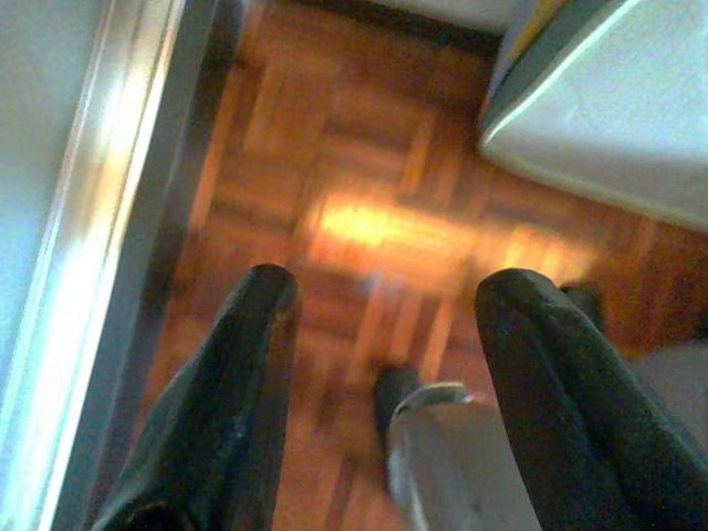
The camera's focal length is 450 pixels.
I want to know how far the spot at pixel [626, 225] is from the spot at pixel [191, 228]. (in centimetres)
62.6 centimetres
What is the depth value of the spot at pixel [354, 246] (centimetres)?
64.0 centimetres
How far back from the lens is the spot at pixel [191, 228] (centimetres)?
64.5 centimetres
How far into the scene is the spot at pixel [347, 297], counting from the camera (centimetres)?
64.3 centimetres
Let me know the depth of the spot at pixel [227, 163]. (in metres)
0.635 metres
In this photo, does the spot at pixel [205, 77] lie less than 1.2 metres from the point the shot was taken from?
Yes
